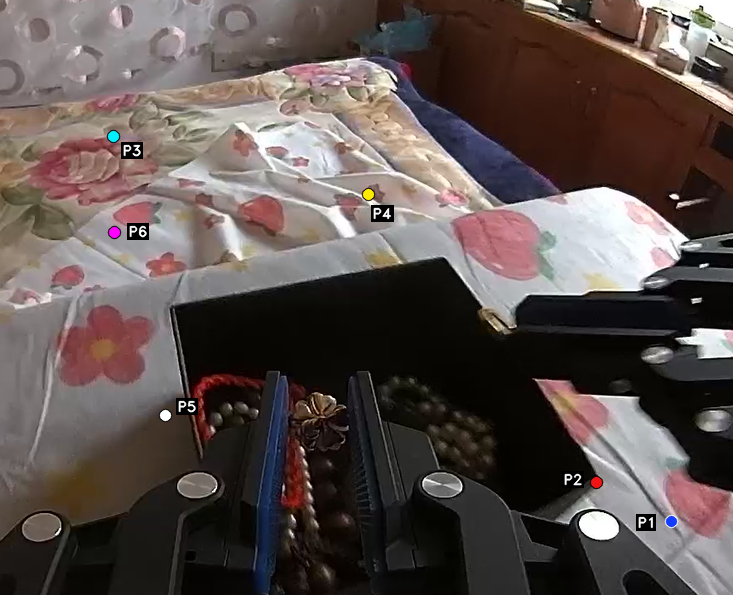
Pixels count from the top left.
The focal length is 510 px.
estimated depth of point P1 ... 207 millimeters
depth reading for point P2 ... 161 millimeters
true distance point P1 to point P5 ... 255 millimeters
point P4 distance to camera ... 861 millimeters
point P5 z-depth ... 220 millimeters
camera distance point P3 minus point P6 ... 231 millimeters
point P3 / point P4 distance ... 566 millimeters
